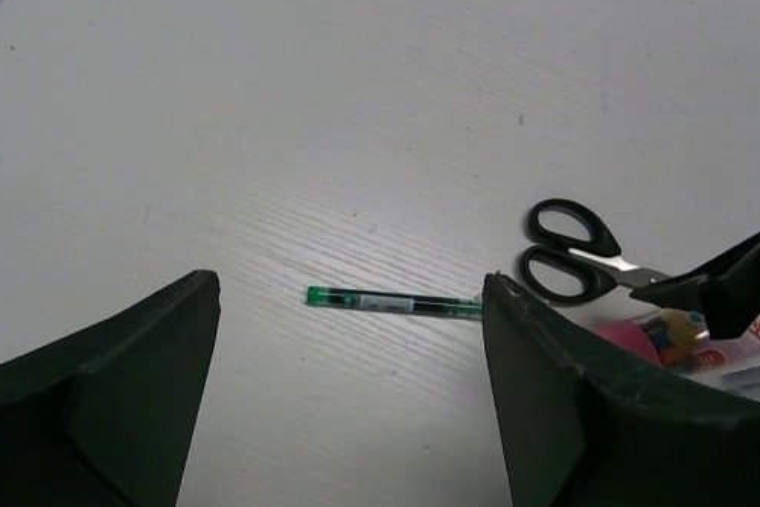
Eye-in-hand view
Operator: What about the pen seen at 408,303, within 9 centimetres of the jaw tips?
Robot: No
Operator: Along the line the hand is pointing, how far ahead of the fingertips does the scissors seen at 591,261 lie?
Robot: Estimated 5.1 inches.
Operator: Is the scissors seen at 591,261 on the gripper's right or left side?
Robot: The answer is right.
